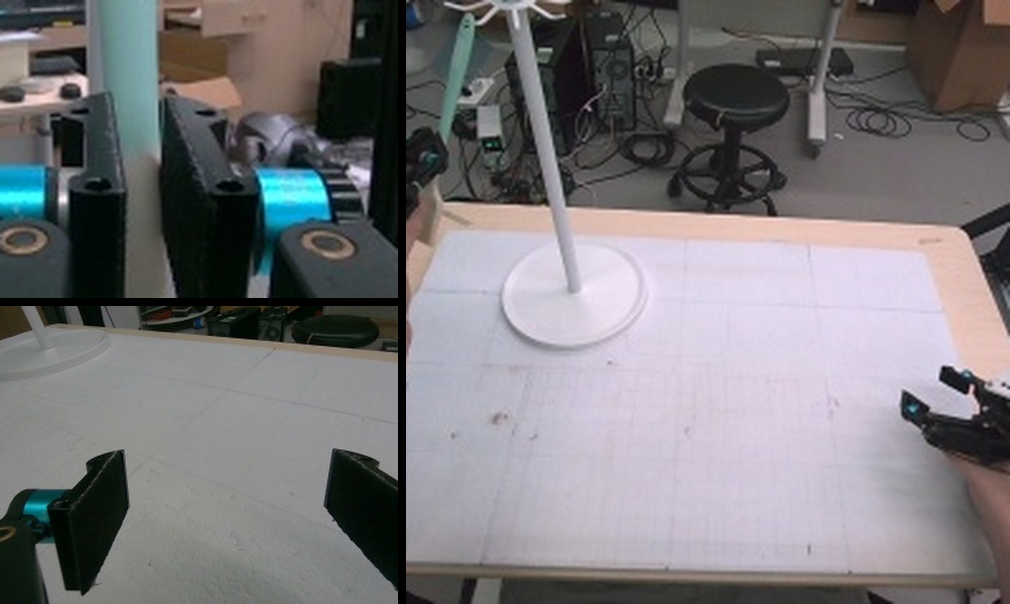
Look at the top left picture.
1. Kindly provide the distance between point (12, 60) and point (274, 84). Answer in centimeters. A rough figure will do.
181 centimeters
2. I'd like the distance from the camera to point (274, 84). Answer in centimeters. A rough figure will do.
322 centimeters
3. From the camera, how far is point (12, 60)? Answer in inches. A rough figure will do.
65 inches
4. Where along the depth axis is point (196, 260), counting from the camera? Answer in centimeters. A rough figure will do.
9 centimeters
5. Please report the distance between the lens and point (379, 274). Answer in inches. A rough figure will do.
3 inches
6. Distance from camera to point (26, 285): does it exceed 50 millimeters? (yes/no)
Yes
